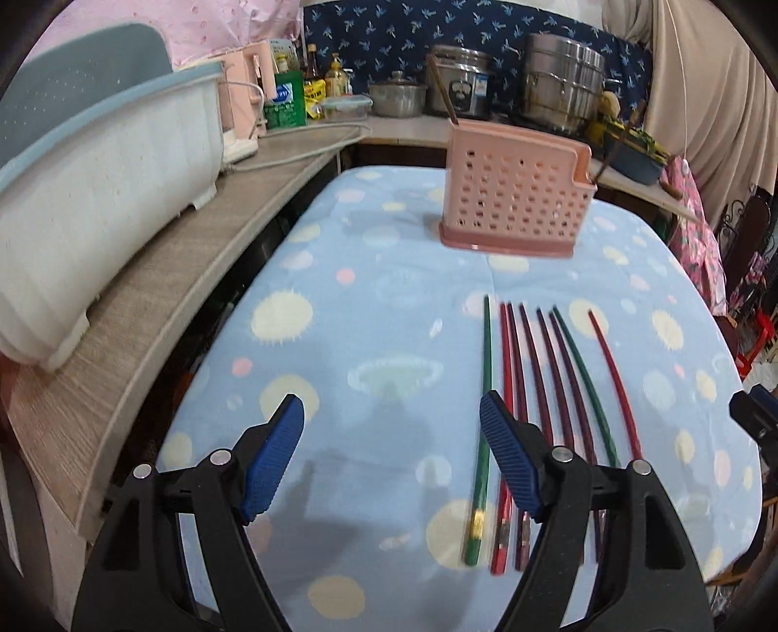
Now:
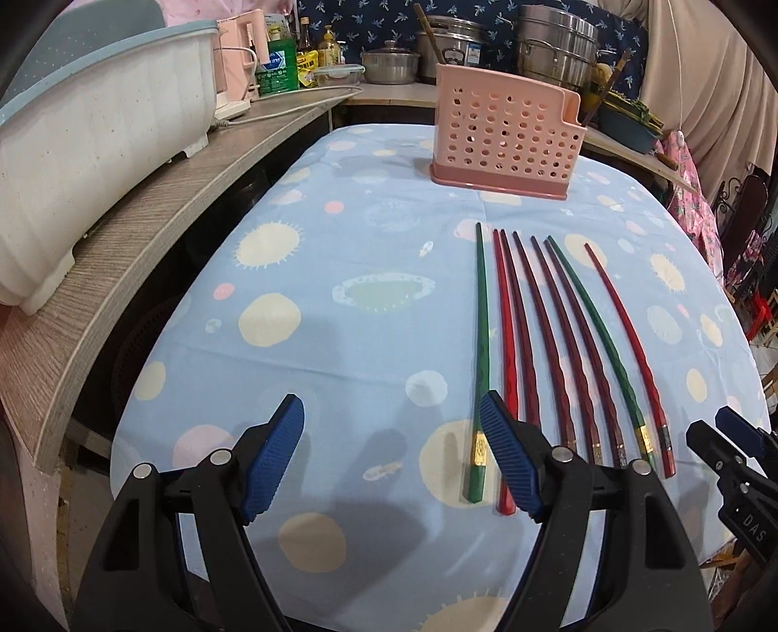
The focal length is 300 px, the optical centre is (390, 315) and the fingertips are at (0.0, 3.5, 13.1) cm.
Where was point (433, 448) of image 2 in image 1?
[438, 522]
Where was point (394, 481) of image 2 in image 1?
[404, 550]
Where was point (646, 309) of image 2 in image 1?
[643, 375]
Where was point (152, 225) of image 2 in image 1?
[167, 300]
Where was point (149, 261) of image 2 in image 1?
[168, 342]
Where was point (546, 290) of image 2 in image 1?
[548, 369]
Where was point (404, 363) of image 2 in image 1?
[415, 449]
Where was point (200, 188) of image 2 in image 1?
[212, 258]
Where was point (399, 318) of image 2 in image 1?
[410, 405]
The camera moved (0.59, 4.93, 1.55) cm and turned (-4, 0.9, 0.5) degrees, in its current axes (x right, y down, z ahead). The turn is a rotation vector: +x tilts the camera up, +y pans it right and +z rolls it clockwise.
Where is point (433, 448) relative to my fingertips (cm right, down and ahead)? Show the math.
Same point in image 1: (438, 522)
Lens distortion: too large to triangulate
Depth ≈ 14.9 cm
Right of the camera ≈ 2.3 cm
Down from the camera ≈ 7.2 cm
From the fingertips = (right, down, depth) − fingertips = (2.3, 7.2, 14.9) − (0.0, 3.5, 13.1) = (2.3, 3.7, 1.8) cm
Between the fingers? no
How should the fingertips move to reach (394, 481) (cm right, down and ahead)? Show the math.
Same point in image 1: (404, 550)
Lens distortion: too large to triangulate
Depth ≈ 13.8 cm
Right of the camera ≈ 0.2 cm
Down from the camera ≈ 8.6 cm
From the fingertips = (right, down, depth) − fingertips = (0.2, 8.6, 13.8) − (0.0, 3.5, 13.1) = (0.2, 5.1, 0.7) cm
Between the fingers? no
